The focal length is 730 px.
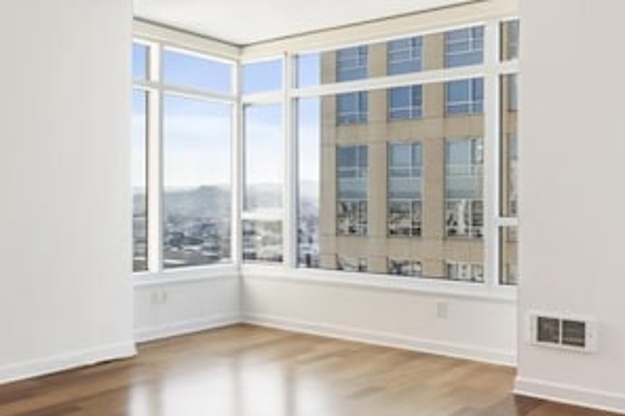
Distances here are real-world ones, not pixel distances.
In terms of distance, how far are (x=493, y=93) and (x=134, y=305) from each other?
322cm

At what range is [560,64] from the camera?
15.3 feet

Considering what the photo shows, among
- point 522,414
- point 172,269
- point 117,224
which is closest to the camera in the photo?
point 522,414

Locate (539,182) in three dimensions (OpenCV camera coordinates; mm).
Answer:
(1337, -156, 4737)

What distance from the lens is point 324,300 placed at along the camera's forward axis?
650 cm

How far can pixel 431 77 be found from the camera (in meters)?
6.07

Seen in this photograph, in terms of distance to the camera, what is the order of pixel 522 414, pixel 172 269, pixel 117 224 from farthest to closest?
pixel 172 269
pixel 117 224
pixel 522 414

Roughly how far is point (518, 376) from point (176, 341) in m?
2.67

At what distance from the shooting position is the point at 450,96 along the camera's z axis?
600 centimetres

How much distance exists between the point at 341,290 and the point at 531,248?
203 cm

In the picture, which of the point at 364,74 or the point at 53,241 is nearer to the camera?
the point at 53,241

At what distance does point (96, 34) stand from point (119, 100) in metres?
0.51

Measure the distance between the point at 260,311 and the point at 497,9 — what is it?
327cm

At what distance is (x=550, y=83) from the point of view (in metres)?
4.70

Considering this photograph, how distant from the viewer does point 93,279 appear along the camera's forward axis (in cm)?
509

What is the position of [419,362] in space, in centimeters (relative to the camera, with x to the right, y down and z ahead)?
(75, 113, 559)

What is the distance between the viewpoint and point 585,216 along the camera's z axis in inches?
181

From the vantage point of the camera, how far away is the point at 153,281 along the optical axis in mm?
6041

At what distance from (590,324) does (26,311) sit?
345cm

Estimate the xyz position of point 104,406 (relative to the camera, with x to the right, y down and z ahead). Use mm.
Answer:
(-1194, 1140, 4057)

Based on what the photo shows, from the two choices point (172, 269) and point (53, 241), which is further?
point (172, 269)

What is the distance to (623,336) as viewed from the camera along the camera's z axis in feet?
14.8

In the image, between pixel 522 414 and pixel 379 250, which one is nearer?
pixel 522 414
